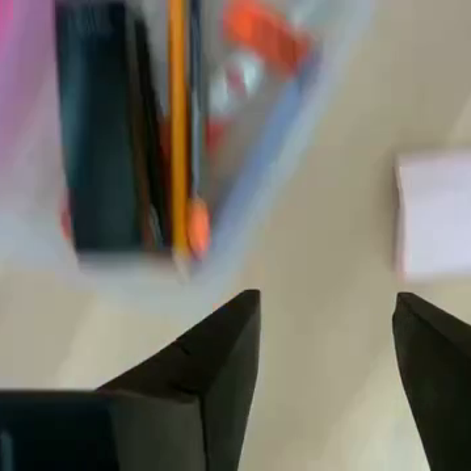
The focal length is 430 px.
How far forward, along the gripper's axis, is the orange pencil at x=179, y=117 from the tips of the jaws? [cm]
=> 12.4 cm
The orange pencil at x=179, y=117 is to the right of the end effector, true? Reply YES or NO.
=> NO
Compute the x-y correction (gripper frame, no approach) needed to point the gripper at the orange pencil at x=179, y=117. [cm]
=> left 6.6 cm and up 4.0 cm
